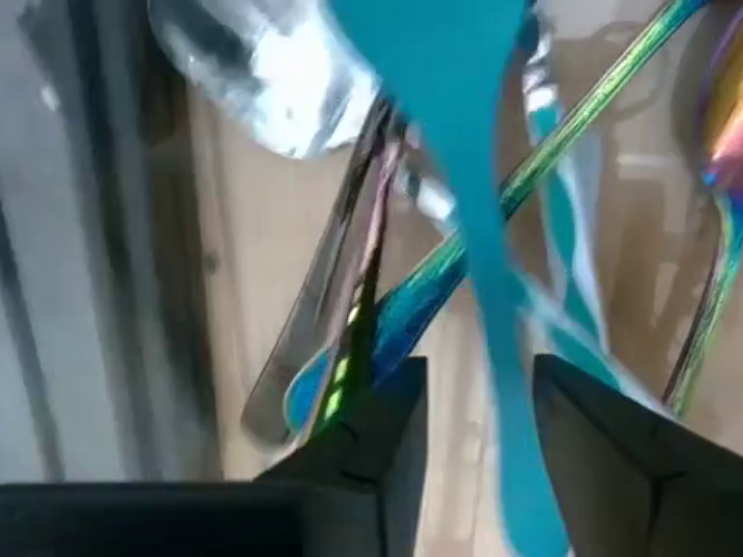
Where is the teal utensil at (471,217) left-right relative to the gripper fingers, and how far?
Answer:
Left: 0.1 inches.
